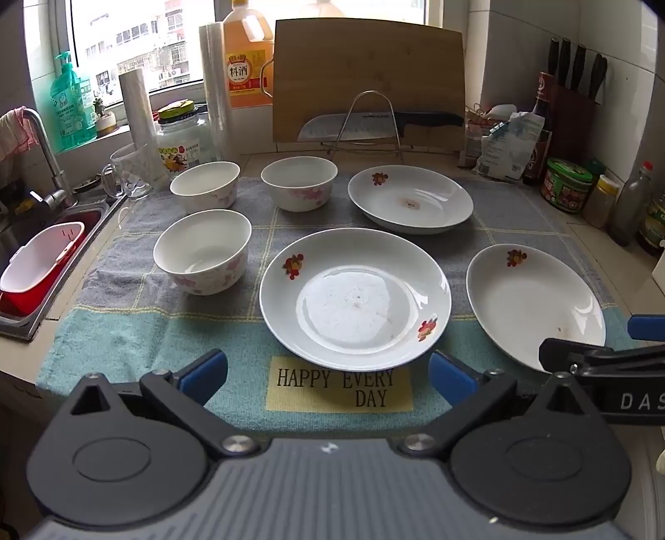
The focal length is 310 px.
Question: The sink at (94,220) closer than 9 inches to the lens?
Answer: no

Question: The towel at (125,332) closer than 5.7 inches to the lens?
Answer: no

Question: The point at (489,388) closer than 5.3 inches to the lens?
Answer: yes

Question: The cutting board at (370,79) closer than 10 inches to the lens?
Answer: no

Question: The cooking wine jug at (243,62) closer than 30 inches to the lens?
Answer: yes

